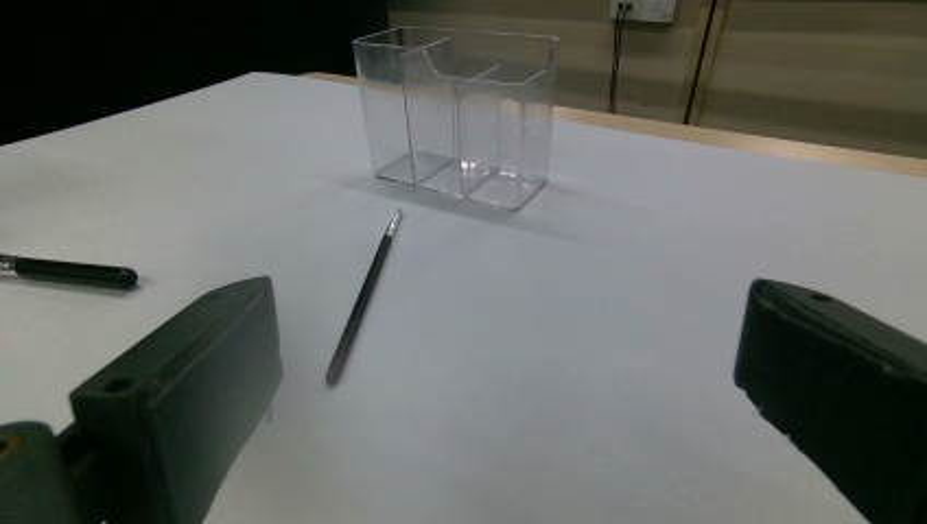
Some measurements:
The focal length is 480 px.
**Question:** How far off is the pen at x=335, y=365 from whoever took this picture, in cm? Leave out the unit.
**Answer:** 21.3

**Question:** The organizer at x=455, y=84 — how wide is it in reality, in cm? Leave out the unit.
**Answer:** 13.3

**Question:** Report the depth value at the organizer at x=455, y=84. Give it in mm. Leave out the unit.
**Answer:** 289

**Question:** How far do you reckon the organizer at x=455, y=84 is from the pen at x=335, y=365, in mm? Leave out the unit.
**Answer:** 181

